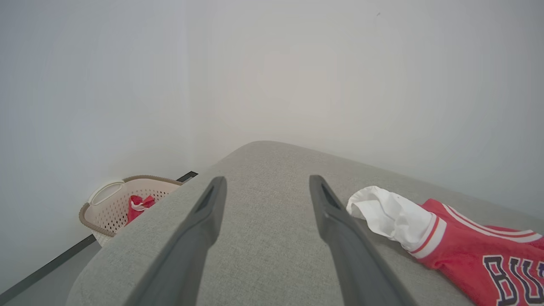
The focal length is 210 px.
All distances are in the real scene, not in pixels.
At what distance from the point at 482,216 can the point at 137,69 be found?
83.4 centimetres

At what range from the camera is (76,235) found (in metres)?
0.537

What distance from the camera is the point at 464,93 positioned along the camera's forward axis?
0.496 meters

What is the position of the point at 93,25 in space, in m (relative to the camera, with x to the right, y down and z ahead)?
(-0.403, -0.277, 0.456)

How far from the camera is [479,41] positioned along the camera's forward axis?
17.62 inches

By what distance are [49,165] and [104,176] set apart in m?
0.140

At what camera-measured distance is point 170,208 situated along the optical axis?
0.309m

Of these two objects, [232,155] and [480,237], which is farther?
[232,155]

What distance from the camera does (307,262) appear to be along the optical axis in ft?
0.809

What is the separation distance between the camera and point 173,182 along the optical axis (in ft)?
2.375

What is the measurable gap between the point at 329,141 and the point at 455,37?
1.281 ft

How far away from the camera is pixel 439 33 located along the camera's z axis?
467 millimetres

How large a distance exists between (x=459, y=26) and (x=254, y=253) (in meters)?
0.632

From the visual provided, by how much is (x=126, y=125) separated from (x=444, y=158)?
0.911 meters

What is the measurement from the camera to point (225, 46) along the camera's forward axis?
64.9 cm

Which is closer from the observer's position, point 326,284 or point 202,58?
point 326,284

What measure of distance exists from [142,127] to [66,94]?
221mm

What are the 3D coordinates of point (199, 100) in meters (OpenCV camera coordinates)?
(-0.262, -0.172, 0.772)

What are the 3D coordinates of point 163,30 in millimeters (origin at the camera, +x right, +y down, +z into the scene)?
(-321, -349, 620)

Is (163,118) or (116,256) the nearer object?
(116,256)

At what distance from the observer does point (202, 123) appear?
2.667 feet

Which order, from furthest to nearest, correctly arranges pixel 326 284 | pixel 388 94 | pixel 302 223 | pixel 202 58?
pixel 202 58 > pixel 388 94 > pixel 302 223 > pixel 326 284

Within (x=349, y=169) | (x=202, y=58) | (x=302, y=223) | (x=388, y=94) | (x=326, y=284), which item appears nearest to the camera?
(x=326, y=284)
